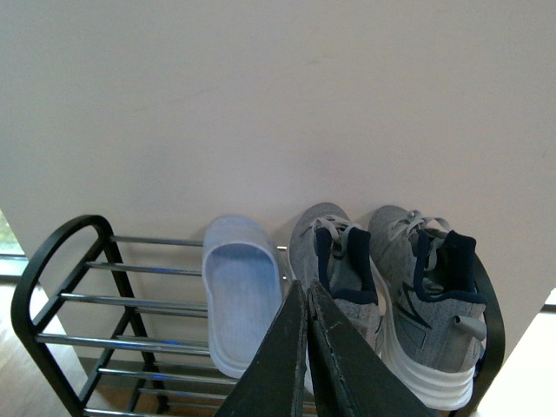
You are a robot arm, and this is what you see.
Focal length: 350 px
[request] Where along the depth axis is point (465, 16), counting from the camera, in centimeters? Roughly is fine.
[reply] 38 centimeters
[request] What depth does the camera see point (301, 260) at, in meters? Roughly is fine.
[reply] 0.39 meters
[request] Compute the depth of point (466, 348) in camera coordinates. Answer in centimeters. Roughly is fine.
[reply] 26 centimeters
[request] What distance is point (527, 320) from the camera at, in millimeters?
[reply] 637 millimeters
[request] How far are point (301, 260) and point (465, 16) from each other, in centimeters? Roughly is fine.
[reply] 33 centimeters
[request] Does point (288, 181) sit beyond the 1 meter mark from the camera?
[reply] no
